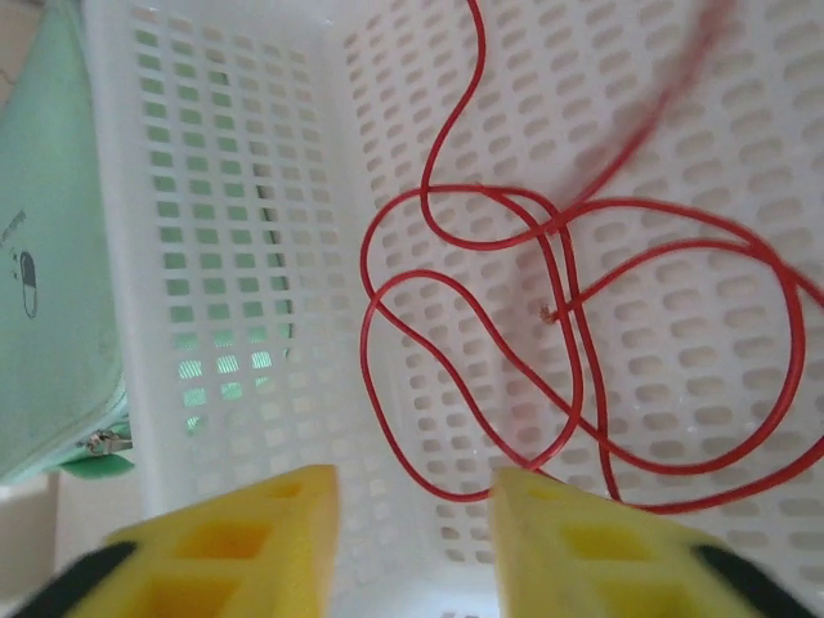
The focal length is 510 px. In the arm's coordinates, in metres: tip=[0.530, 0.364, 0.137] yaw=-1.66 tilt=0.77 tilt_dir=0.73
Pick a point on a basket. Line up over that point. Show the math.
Basket: pixel (262, 125)
Where the gripper would land: (585, 413)
Error right in the picture: about -0.130 m
Error up in the picture: about 0.121 m
Picture right, in the arm's axes = (cos(yaw), sin(yaw)) = (cos(-1.66), sin(-1.66)) = (-0.089, -0.996)
Picture up, in the arm's axes = (-sin(yaw), cos(yaw)) = (0.996, -0.089)
Move = error right * picture right + error up * picture up = -0.130 * (-0.089, -0.996) + 0.121 * (0.996, -0.089) = (0.132, 0.119) m
Goal = tip + move = (0.530, 0.364) + (0.132, 0.119) = (0.662, 0.483) m
Distance to move = sqrt(0.132^2 + 0.119^2) = 0.178 m
Already lined up (within 0.02 m)? 0.178 >= 0.02, so no
